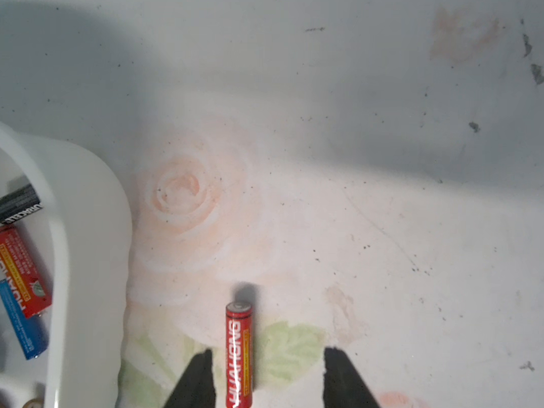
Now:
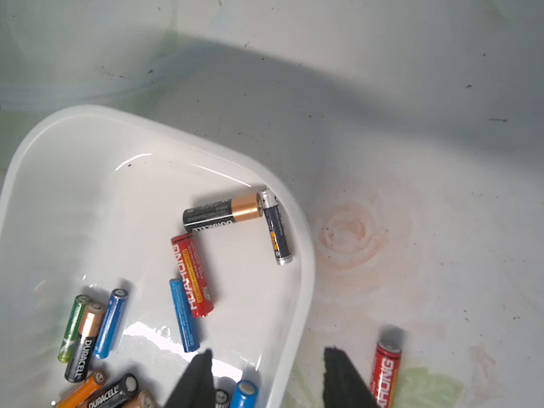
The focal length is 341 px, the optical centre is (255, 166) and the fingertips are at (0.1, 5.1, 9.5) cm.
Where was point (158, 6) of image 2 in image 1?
out of view
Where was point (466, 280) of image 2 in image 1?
[311, 217]
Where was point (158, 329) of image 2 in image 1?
out of view
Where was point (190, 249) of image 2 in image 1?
[8, 242]
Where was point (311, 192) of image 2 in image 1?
[135, 152]
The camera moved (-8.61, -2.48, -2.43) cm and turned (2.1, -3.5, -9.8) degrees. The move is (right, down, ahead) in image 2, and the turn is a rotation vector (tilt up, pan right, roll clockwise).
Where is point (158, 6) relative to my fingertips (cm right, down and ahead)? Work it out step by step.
In image 1: out of view, so can't triangulate
Depth ≈ 23.5 cm
Right of the camera ≈ -6.8 cm
Down from the camera ≈ -10.3 cm
Offset = (right, down, depth) − fingertips = (-6.8, -10.3, 23.5) − (0.1, 5.1, 9.5) = (-6.9, -15.4, 14.0) cm
Between the fingers? no
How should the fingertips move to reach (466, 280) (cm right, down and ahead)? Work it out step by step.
In image 1: (311, 217)
Lens distortion: small
Corrected for the turn = (311, 217) rotated by (-2.1, 3.5, 9.8) degrees = (322, 241)
Disparity in x = 322 − 466 = -144 px
Pixels from centre = 322 − 255 = 67 px
Depth = (focal length × move right − pixels from centre × move ahead) ÷ disparity = (341 × (-8.61) − 67 × (-2.43)) ÷ (-144) = (-2936.01 − (-162.81)) ÷ (-144) = -2773.2 ÷ (-144) = 19.3 cm
Right of the camera ≈ 11.9 cm
Down from the camera ≈ 6.0 cm
Offset = (right, down, depth) − fingertips = (11.9, 6.0, 19.3) − (0.1, 5.1, 9.5) = (11.8, 0.9, 9.8) cm
Between the fingers? no
